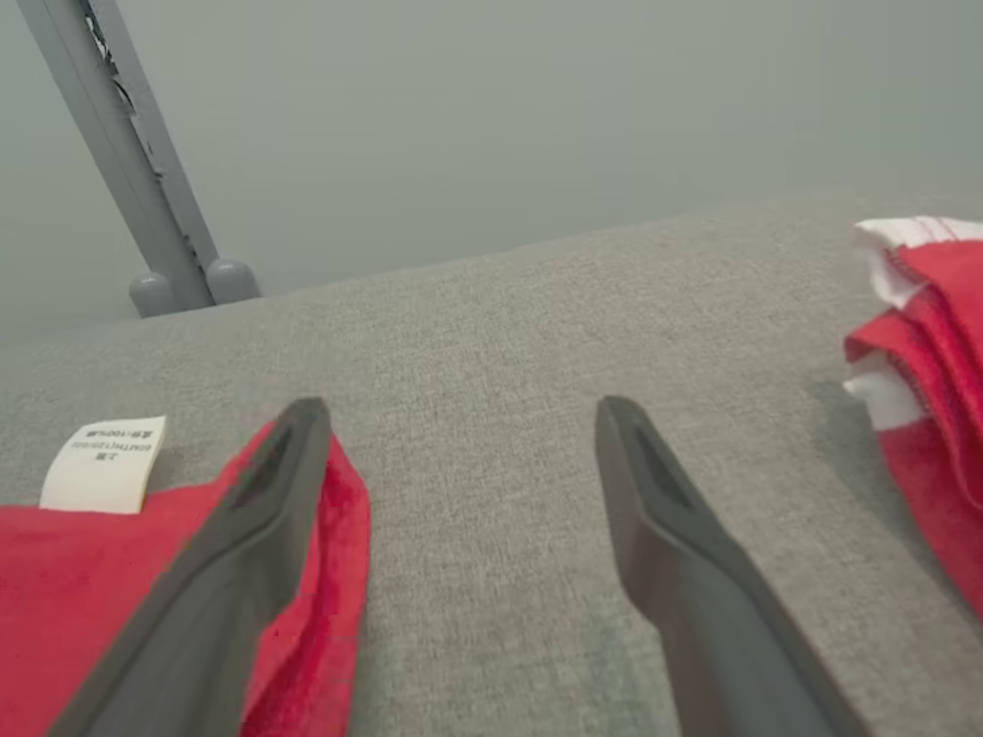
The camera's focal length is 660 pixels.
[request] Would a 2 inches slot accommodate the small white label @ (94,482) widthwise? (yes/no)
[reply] Yes.
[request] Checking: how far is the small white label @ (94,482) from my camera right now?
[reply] 6.7 inches.
